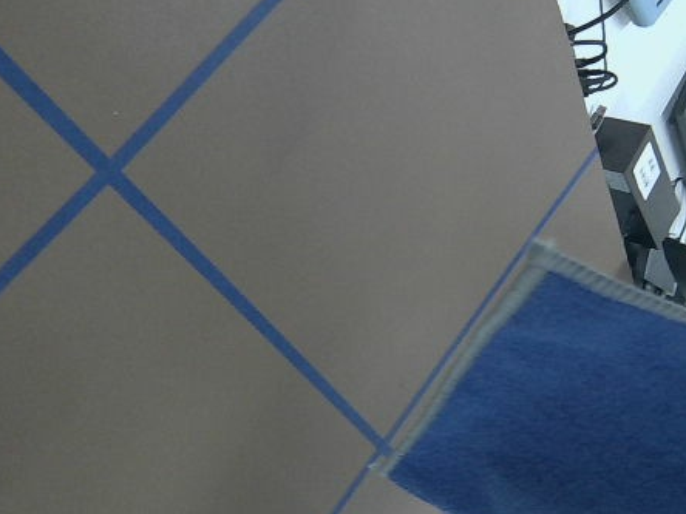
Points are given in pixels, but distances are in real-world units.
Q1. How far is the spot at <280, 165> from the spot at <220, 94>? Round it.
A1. 0.07 m

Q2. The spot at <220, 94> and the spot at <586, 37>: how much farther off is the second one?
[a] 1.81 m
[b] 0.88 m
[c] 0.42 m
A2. c

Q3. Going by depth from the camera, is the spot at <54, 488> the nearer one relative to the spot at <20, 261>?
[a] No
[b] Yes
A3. a

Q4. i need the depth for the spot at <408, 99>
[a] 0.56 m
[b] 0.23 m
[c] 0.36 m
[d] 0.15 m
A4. a

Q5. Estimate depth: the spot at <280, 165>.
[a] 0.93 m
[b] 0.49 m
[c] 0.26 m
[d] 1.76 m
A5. b

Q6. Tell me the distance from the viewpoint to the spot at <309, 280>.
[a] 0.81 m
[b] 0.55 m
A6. b

